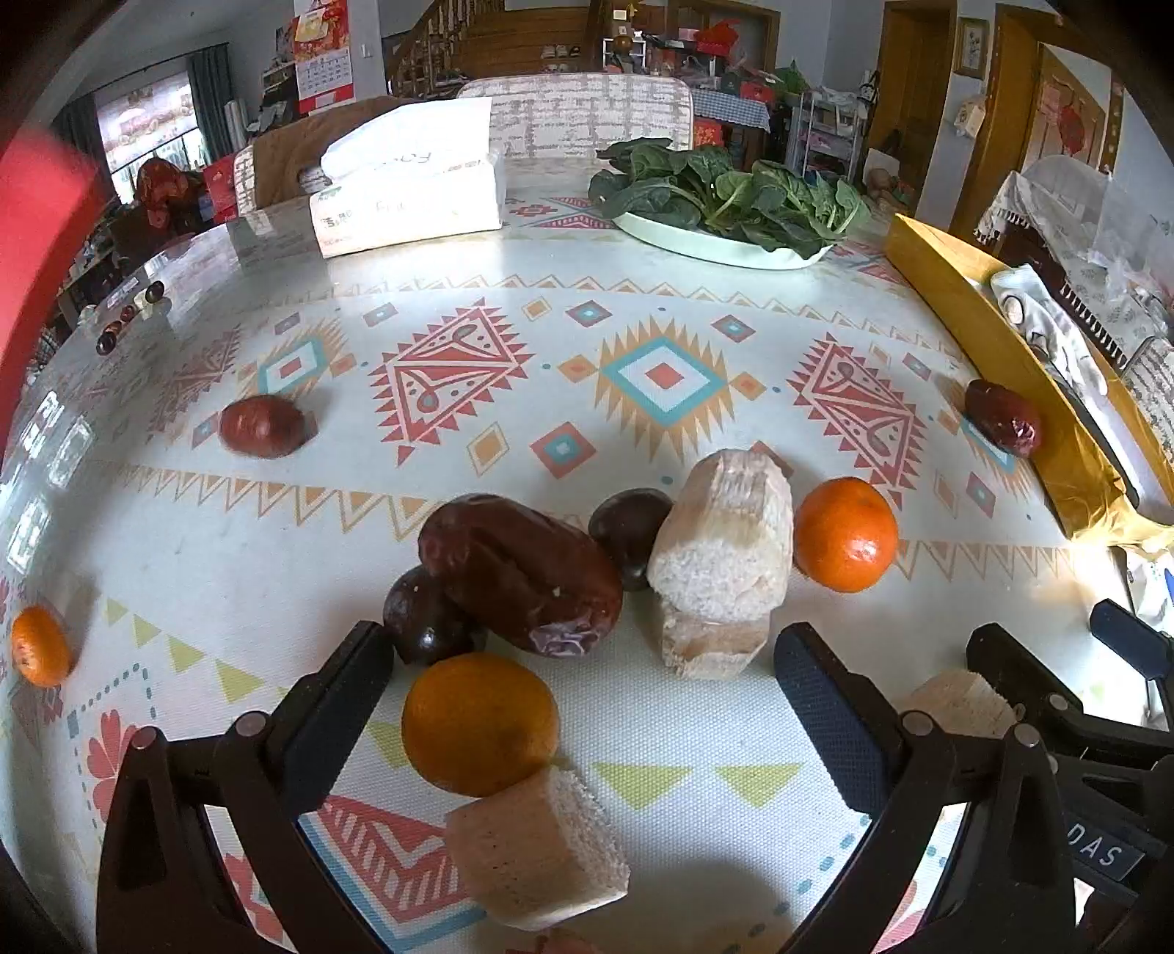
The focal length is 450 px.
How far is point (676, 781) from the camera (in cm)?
9.1
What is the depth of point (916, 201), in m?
1.810
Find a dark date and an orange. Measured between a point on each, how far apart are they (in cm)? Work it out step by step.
Dark date: at (527, 574), depth ≈ 8.5 cm
Orange: at (478, 726), depth ≈ 7.3 cm
Difference across the image ≈ 2.8 cm
Depth difference = 8.5 − 7.3 = 1.2 cm
Straight-line distance = √(difference across the image² + depth difference²) = √(2.8² + 1.2²) = 3.0 cm
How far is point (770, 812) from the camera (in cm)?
8.5
